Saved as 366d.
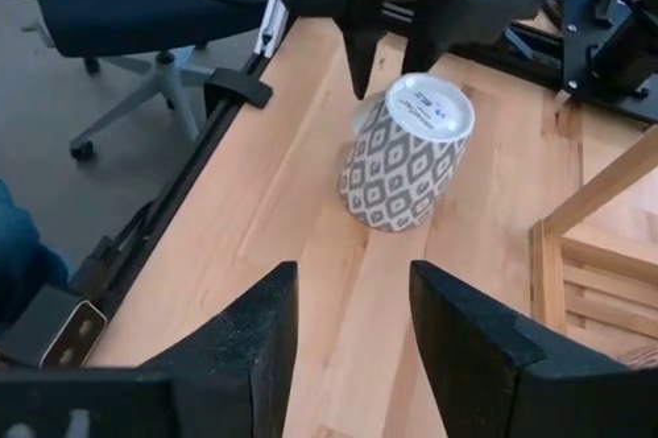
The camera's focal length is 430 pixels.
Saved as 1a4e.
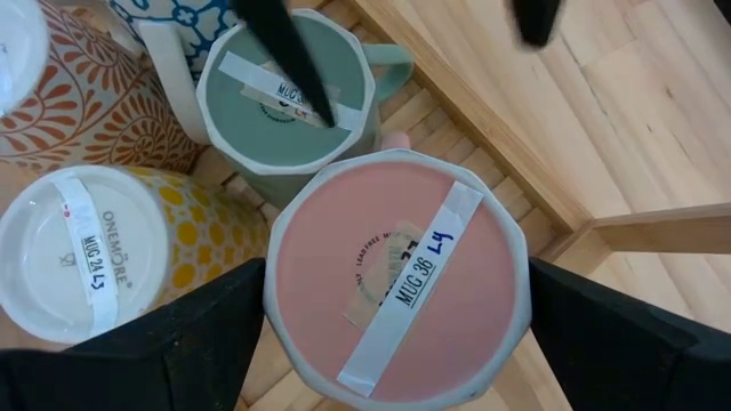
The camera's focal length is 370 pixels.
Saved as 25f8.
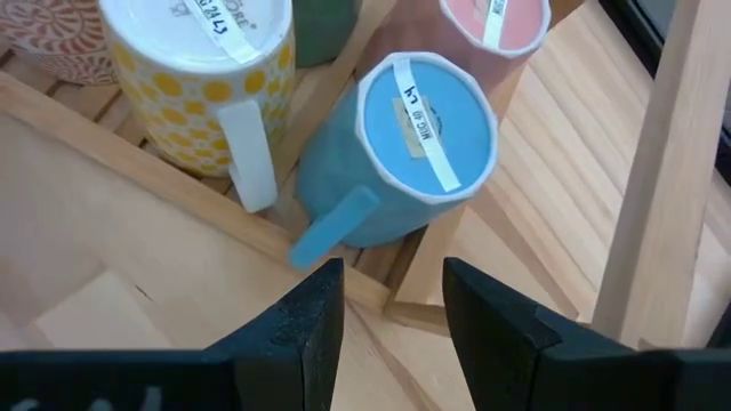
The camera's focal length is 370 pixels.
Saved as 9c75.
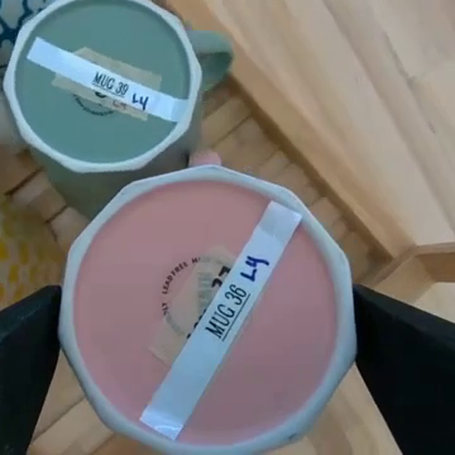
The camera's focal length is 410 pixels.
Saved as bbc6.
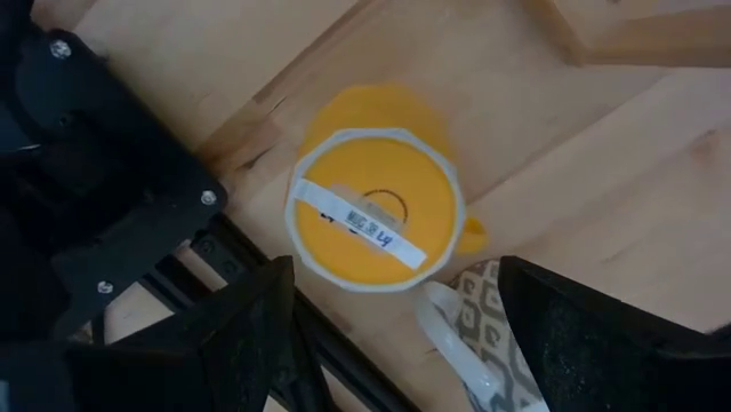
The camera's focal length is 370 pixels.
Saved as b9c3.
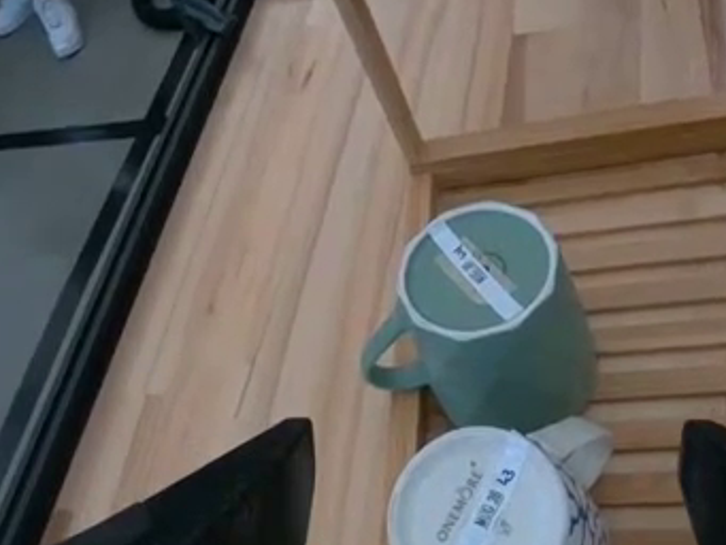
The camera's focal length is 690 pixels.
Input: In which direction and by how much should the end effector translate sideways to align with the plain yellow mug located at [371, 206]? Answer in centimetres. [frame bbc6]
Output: 0.9cm left or so.
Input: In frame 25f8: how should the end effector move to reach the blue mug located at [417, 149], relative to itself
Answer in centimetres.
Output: 1.2cm right, 2.4cm up and 5.6cm forward in the hand's frame.
